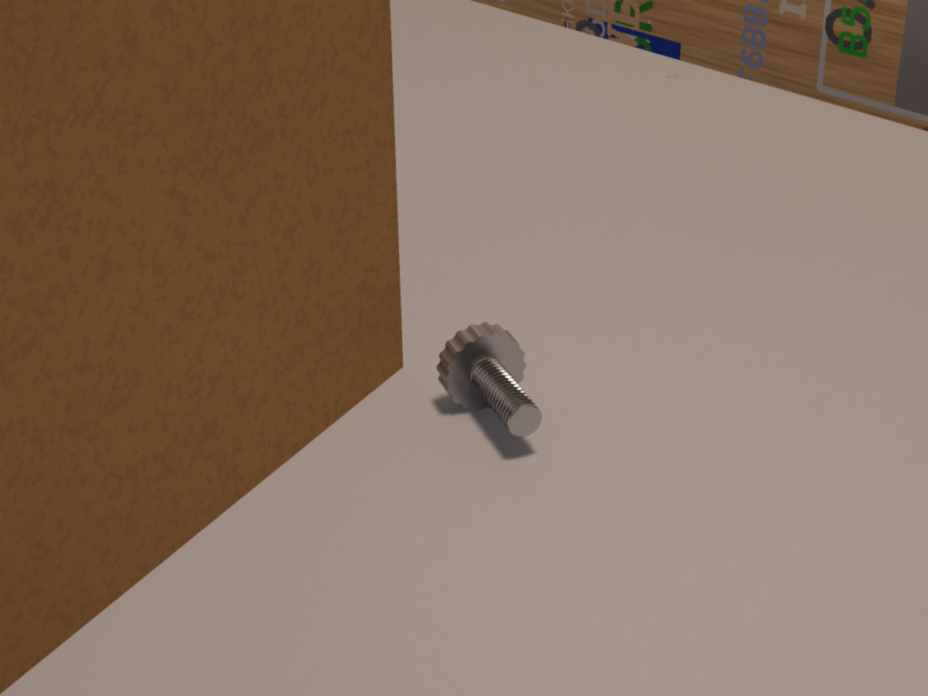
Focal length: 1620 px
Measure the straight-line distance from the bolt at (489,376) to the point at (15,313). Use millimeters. The 3D distance between the bolt at (489,376) and the point at (15,313) comes to 147 mm.
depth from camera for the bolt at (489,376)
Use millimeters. In this image, the depth of the bolt at (489,376) is roughly 435 mm.
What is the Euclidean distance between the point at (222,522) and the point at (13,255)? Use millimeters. The segment joining the point at (222,522) and the point at (13,255) has a length of 108 mm.
